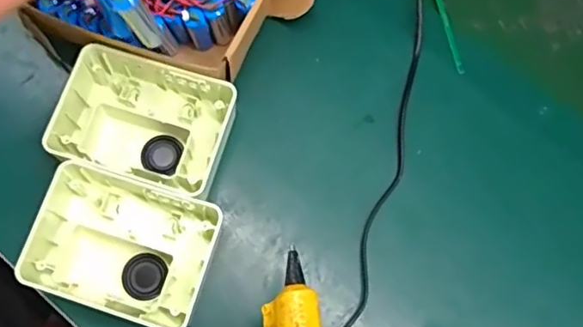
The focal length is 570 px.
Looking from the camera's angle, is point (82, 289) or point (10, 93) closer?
point (82, 289)

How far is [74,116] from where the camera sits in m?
0.506

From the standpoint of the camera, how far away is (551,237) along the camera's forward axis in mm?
524

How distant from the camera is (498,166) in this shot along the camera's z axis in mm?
533

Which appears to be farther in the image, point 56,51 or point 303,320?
point 56,51

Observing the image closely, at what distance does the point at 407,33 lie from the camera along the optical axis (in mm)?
556

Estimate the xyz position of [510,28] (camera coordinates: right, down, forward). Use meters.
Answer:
(0.213, -0.132, 0.579)

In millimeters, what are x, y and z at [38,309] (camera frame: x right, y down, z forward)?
(-267, 155, 580)

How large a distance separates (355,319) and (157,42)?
0.277m

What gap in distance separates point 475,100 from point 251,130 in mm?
210

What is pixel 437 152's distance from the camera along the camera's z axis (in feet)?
1.736

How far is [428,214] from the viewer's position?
51.5cm

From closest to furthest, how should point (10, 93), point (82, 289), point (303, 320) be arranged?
point (303, 320) < point (82, 289) < point (10, 93)

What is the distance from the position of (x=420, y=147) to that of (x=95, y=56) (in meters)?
0.303

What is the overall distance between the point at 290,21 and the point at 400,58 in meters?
0.110

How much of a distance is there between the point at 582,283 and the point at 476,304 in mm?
95

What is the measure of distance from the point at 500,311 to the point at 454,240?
6.9cm

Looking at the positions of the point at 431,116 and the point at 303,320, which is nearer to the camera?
the point at 303,320

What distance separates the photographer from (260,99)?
52.9 cm

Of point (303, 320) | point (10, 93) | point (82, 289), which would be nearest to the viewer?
point (303, 320)

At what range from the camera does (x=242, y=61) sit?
53.1 centimetres

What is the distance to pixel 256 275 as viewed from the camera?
0.488 metres

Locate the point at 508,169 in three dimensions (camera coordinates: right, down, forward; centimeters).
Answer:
(19.5, 0.5, 53.4)
